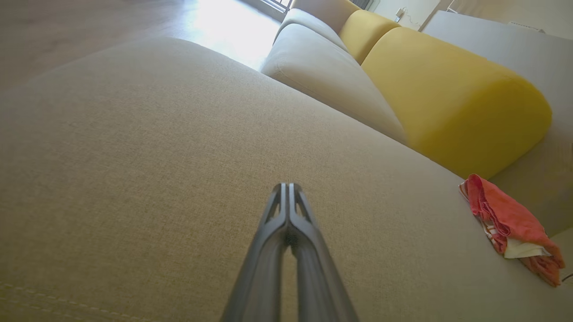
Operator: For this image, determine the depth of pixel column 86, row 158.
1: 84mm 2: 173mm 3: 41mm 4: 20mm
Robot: 2
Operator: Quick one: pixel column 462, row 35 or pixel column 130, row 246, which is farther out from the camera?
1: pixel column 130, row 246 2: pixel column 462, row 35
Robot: 2
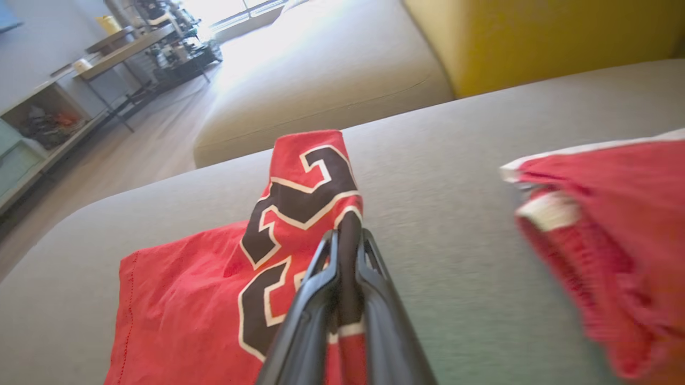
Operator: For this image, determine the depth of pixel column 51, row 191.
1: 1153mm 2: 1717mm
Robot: 2
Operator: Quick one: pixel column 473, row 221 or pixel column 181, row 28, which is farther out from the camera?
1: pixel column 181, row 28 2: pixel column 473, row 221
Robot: 1
